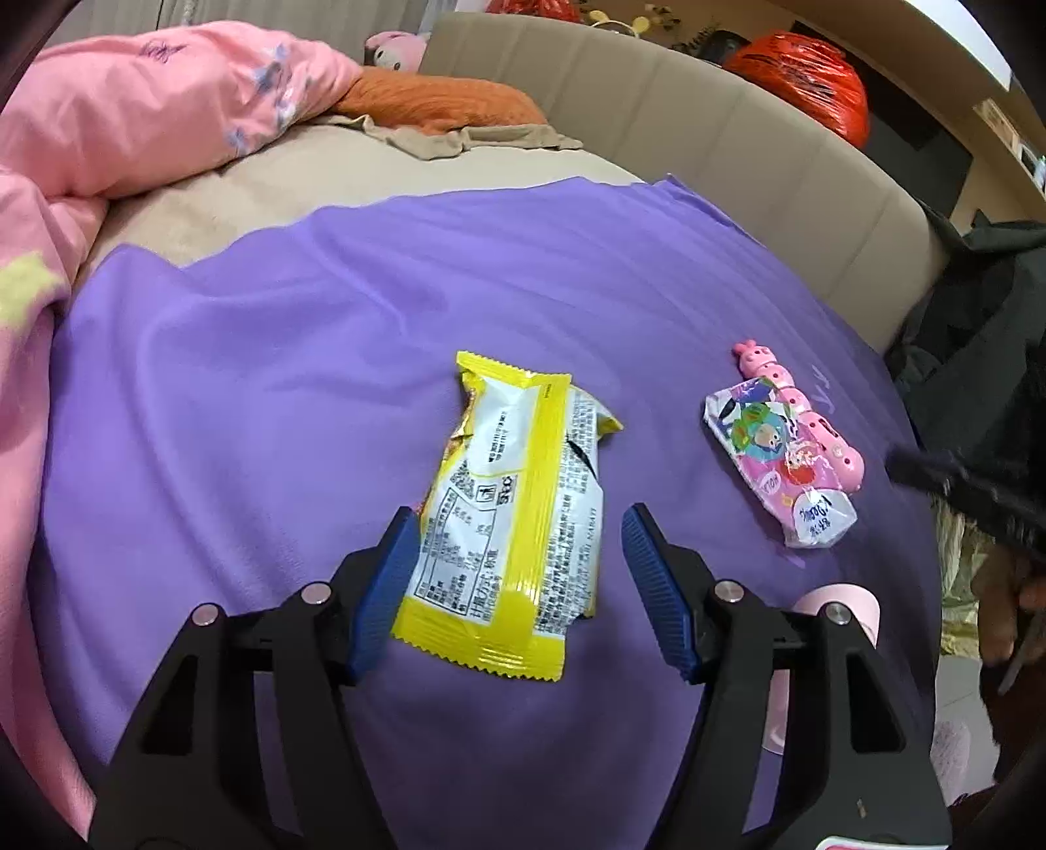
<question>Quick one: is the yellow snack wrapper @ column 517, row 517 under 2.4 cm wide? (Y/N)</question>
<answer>N.</answer>
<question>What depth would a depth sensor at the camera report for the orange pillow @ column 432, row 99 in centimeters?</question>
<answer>45.6 cm.</answer>
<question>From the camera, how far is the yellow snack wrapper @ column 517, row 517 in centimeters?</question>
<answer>12.0 cm.</answer>
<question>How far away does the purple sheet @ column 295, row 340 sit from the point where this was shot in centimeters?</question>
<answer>15.3 cm.</answer>
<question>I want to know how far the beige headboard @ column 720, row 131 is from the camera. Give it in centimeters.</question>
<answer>56.9 cm.</answer>
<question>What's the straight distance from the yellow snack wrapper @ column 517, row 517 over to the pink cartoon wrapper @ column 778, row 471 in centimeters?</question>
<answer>14.5 cm.</answer>
